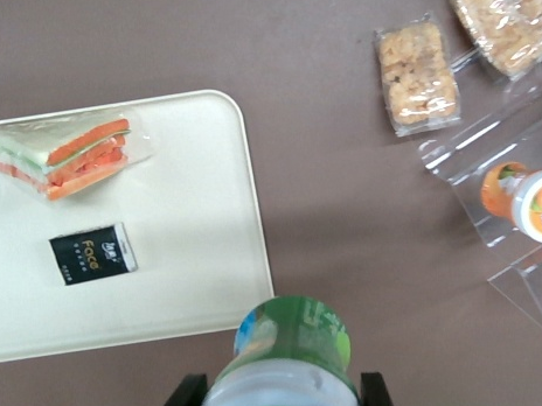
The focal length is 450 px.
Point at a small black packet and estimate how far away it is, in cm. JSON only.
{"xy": [92, 254], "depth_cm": 47.7}
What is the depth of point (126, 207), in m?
0.49
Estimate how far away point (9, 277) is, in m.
0.51
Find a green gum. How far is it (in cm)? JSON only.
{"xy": [277, 404], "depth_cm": 12.0}
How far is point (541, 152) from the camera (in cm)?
49.6
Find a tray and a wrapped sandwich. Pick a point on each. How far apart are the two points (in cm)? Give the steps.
Tray: at (205, 247), depth ≈ 51.0 cm
Wrapped sandwich: at (63, 153), depth ≈ 39.5 cm
Difference across the image ≈ 13.1 cm
Depth difference = 51.0 - 39.5 = 11.5 cm
Total distance = √(difference across the image² + depth difference²) = √(13.1² + 11.5²) = 17.4 cm
